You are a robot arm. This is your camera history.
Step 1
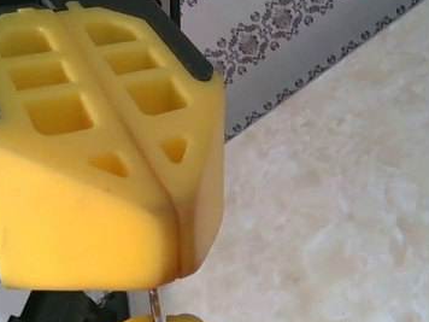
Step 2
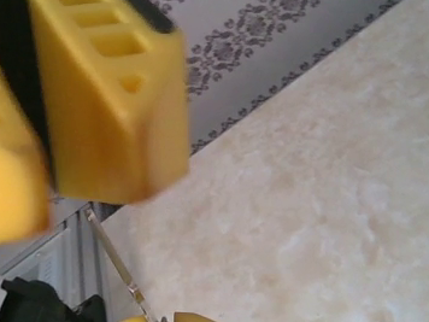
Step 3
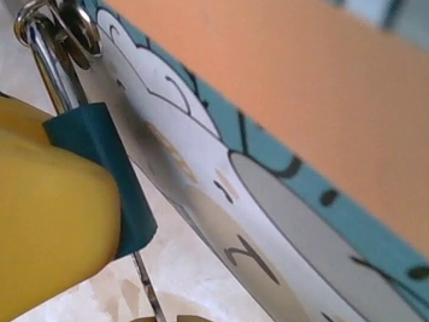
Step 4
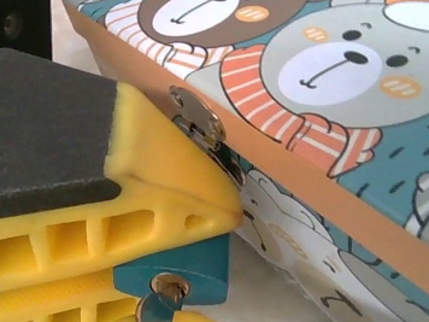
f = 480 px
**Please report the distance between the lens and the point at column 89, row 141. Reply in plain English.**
The depth is 3.4in.

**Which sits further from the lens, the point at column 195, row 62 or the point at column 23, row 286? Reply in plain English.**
The point at column 195, row 62, it's more distant.

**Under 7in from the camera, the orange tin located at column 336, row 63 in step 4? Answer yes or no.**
yes

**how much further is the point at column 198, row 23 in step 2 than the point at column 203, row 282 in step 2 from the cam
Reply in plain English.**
That's about 6.2in.

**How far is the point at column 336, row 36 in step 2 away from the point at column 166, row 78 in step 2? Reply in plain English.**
Around 28.4in.

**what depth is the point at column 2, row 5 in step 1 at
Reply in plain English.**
The depth is 4.5in.

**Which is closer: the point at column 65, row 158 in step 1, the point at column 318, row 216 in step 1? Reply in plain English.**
The point at column 65, row 158 in step 1 is in front.

